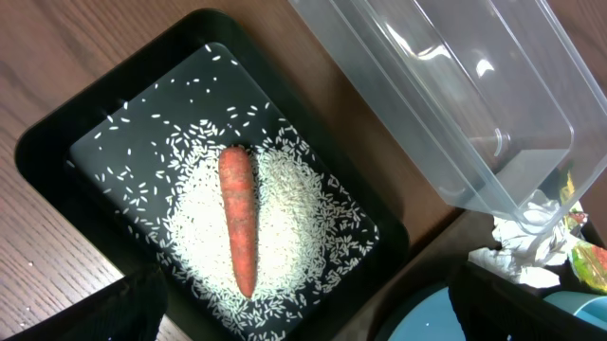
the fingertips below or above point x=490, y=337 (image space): above
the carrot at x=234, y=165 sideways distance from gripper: left 0.06 m
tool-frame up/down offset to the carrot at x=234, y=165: down 0.04 m
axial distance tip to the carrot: 0.16 m
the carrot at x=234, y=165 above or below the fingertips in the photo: above
